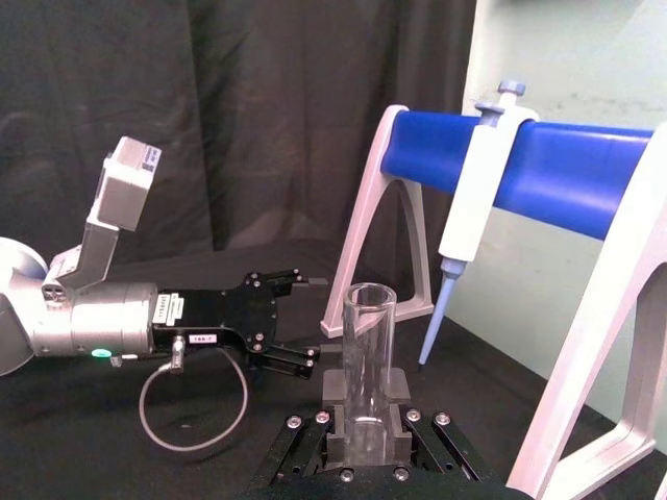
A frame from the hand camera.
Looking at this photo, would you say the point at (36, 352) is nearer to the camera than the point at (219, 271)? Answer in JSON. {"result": true}
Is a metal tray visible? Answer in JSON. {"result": false}
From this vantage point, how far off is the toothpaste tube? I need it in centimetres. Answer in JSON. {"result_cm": null}
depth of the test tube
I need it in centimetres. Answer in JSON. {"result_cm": 13.6}
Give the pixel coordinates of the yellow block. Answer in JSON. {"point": null}
